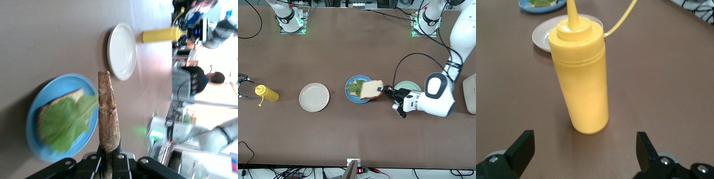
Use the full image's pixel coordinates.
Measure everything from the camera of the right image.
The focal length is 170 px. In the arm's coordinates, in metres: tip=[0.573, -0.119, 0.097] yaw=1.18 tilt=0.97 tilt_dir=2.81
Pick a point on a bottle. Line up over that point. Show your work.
Bottle: at (579, 76)
Spot straight below the gripper: (596, 173)
Error right in the image ≈ -0.006 m
Error up in the image ≈ 0.052 m
Image right, in the arm's axes = (cos(yaw), sin(yaw)) = (cos(1.18), sin(1.18)) = (0.381, 0.925)
Image up, in the arm's axes = (-sin(yaw), cos(yaw)) = (-0.925, 0.381)
Move = error right × image right + error up × image up = -0.006 × (0.381, 0.925) + 0.052 × (-0.925, 0.381) = (-0.050, 0.014) m
Goal = tip + move = (0.573, -0.119) + (-0.050, 0.014) = (0.523, -0.105) m
Distance to move = √((-0.050)² + 0.014²) = 0.052 m
Lined up already (within 0.02 m)? 0.052 ≥ 0.02, so no
